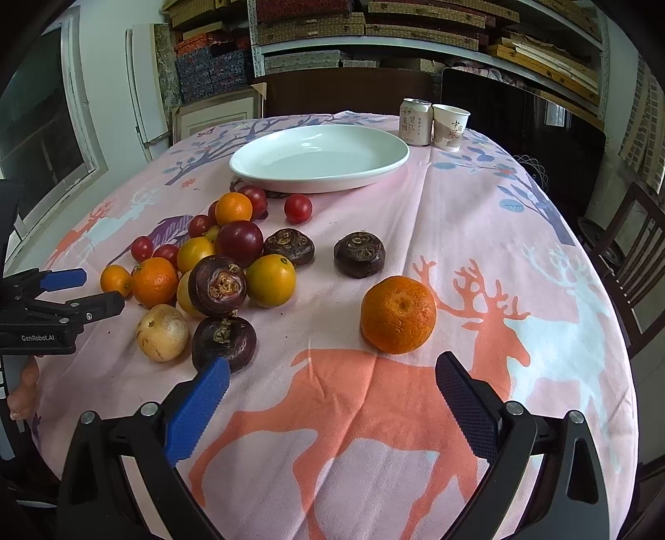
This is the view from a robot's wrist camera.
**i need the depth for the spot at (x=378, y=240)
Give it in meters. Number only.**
0.200

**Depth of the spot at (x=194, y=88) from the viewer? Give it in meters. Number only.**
1.069

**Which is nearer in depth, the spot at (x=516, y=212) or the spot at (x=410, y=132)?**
spot at (x=516, y=212)

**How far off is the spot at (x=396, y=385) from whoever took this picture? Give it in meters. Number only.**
0.140

